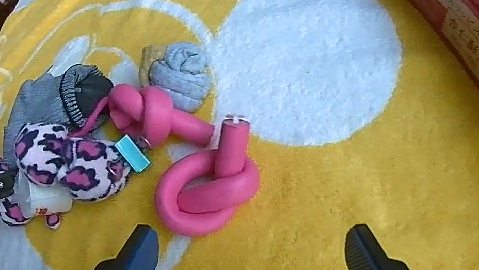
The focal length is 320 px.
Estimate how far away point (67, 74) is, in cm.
20.1
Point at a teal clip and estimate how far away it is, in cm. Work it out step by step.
Location: (134, 158)
Endpoints: (120, 138), (144, 169)
Apparent size = sqrt((144 - 120)**2 + (169 - 138)**2) = 39 px
Actual size ~ 2.6 cm
Distance from the camera = focal length * actual size / apparent size = 320 * 2.6 / 39 = 21.3 cm
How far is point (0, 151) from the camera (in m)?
0.276
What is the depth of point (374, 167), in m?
0.172
